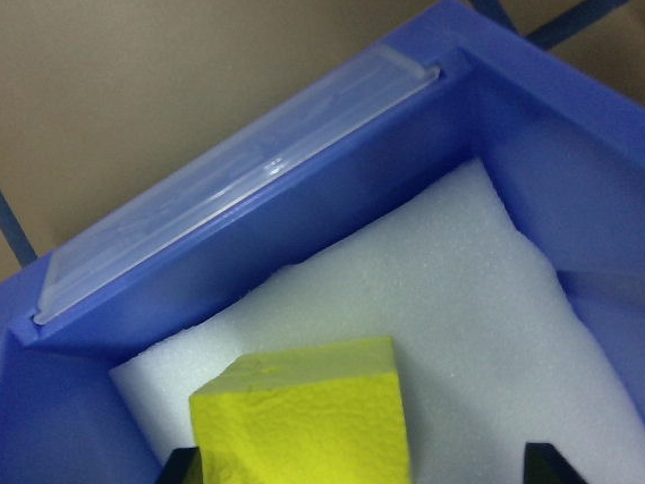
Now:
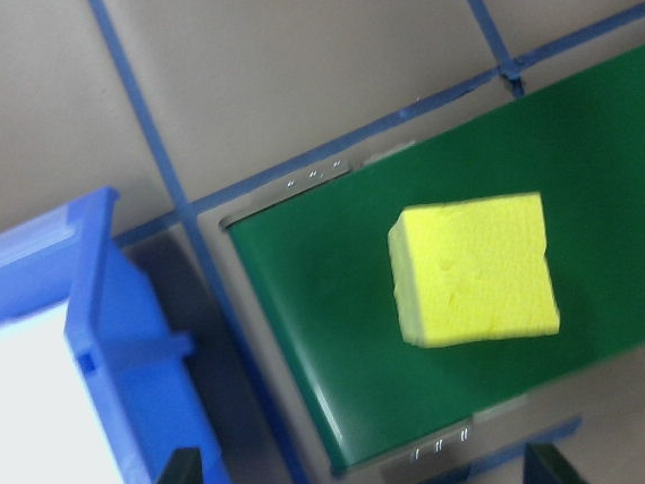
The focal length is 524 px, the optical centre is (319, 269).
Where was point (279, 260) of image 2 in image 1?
out of view
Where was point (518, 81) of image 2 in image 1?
out of view
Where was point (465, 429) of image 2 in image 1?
out of view
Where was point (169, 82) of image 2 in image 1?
out of view
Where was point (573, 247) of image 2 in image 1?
out of view
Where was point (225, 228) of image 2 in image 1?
out of view
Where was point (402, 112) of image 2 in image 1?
out of view
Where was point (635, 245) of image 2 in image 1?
out of view
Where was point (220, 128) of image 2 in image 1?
out of view
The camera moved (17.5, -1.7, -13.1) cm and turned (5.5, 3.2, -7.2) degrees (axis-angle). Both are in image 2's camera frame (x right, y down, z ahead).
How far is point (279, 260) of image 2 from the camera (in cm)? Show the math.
In image 1: out of view, so can't triangulate
Estimated depth ≈ 28.6 cm
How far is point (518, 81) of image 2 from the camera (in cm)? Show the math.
In image 1: out of view, so can't triangulate
Estimated depth ≈ 35.4 cm
